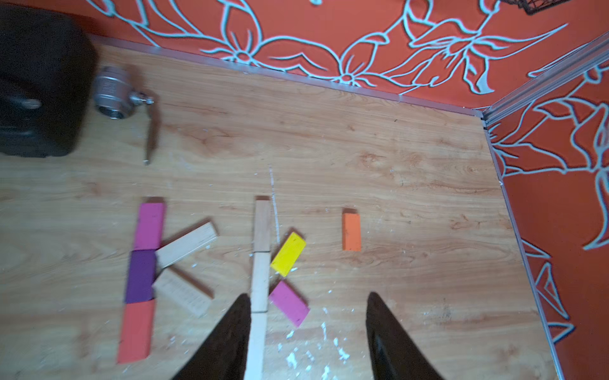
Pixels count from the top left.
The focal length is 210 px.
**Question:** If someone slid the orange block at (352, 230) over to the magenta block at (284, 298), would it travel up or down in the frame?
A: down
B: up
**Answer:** A

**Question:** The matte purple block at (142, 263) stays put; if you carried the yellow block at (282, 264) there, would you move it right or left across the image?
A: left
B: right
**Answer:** A

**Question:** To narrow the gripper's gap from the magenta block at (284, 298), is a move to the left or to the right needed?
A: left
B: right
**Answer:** A

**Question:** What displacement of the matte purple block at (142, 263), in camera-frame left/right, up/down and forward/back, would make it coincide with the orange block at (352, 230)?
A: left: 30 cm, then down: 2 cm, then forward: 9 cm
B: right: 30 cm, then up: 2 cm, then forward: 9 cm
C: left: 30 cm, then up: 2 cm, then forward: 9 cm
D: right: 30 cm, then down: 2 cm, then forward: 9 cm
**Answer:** B

